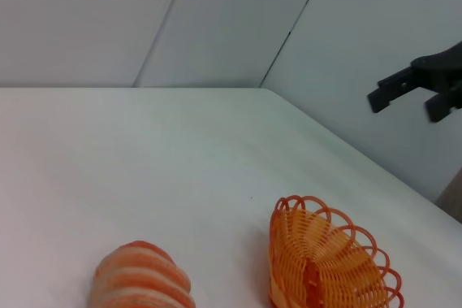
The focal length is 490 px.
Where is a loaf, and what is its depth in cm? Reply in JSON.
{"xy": [144, 280], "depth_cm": 28.5}
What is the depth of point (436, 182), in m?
0.856
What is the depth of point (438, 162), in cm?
85.1
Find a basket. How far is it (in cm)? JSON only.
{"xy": [331, 265], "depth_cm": 41.1}
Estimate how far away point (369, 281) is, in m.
0.403
